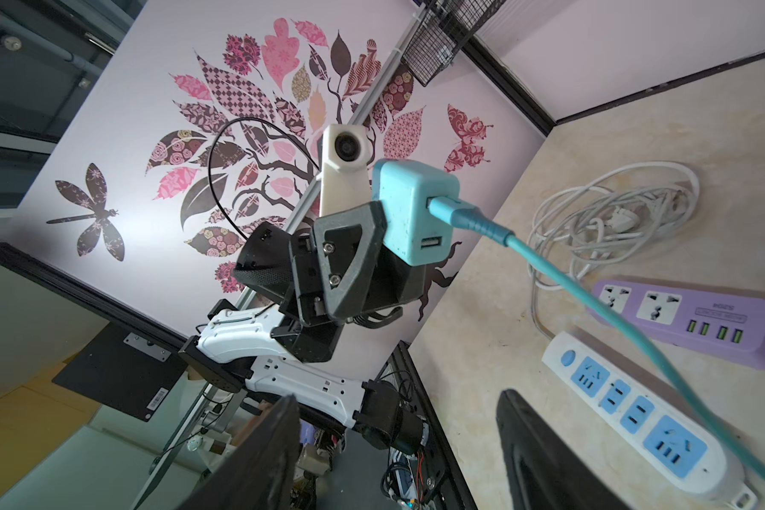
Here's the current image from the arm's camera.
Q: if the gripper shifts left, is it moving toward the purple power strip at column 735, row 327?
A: no
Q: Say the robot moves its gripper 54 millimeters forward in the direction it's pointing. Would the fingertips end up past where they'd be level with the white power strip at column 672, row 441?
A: no
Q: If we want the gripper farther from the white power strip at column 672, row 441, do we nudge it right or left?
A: left
